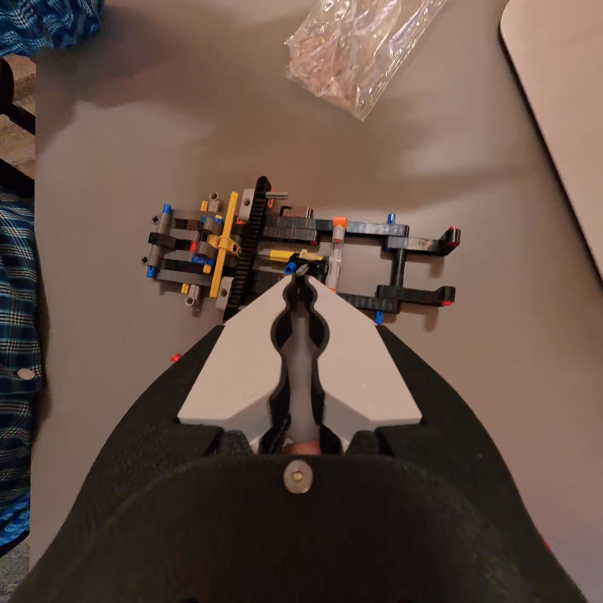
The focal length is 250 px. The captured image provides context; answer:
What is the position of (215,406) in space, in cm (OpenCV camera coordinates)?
(-2.2, 2.7, 6.6)

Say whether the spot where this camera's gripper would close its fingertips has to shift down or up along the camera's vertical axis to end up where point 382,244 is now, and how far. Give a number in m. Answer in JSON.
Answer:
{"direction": "up", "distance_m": 0.023}

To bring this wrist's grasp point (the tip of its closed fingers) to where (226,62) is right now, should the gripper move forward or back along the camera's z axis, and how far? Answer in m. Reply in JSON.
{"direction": "forward", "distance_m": 0.057}

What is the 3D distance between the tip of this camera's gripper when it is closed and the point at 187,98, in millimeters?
194

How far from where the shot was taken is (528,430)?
0.464ft

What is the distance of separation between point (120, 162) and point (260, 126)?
12.8cm

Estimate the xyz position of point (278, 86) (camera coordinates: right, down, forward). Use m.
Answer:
(-0.018, -0.168, 0.198)

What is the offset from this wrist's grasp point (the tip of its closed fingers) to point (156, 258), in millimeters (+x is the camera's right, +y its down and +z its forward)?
(-105, -16, 30)

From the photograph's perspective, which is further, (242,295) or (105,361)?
(105,361)

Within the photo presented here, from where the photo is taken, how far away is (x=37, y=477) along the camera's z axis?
0.20m

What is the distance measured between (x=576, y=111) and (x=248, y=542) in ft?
0.84

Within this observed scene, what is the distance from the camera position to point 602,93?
15.0 cm

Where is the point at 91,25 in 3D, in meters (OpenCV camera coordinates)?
(-0.188, -0.248, 0.227)

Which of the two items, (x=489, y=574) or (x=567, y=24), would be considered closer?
(x=489, y=574)

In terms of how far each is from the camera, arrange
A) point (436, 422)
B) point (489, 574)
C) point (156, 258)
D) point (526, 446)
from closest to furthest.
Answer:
point (489, 574) < point (436, 422) < point (526, 446) < point (156, 258)

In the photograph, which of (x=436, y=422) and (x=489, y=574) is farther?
(x=436, y=422)

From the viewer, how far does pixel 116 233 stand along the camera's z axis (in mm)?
213

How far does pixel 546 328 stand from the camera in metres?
0.15

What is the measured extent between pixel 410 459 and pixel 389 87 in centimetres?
22.8

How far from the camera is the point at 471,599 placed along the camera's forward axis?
0.04 meters

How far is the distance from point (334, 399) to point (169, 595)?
0.04m

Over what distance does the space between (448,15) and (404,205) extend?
0.14 meters

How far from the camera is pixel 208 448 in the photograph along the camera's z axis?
0.06 m

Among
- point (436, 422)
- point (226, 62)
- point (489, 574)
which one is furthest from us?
point (226, 62)

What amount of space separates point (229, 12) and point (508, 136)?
244 mm

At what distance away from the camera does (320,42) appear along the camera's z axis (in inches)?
7.64

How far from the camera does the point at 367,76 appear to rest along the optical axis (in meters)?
0.18
